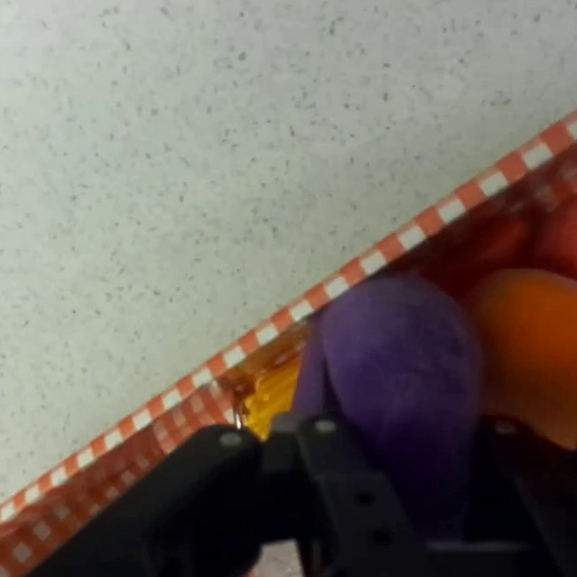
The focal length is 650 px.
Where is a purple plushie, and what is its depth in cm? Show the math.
Pixel: (390, 356)
Opposite edges: (295, 389), (477, 414)
Apparent span = sqrt((477 - 295)**2 + (414 - 389)**2) = 184 px
True span ~ 4.1 cm
Depth = focal length * true span / apparent span = 650 * 4.1 / 184 = 14.5 cm
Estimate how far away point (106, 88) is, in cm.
23.3
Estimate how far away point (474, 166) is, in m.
0.236
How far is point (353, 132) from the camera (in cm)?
23.4
